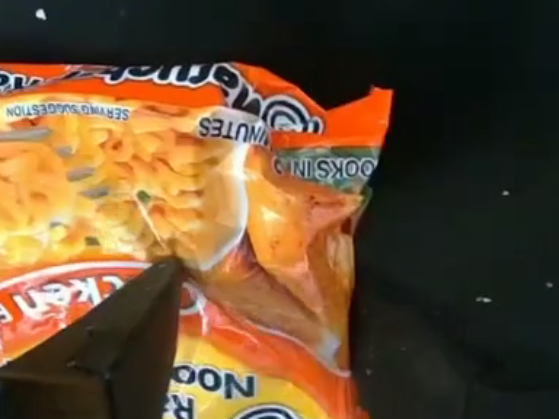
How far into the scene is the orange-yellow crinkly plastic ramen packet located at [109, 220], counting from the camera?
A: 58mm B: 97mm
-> B
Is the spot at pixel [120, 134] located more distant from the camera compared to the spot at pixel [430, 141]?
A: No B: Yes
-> A
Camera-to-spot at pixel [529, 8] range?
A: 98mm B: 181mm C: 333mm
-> A
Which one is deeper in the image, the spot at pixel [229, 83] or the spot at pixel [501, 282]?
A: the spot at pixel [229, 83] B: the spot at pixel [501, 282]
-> B
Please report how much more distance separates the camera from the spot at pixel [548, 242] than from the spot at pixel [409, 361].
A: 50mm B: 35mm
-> A
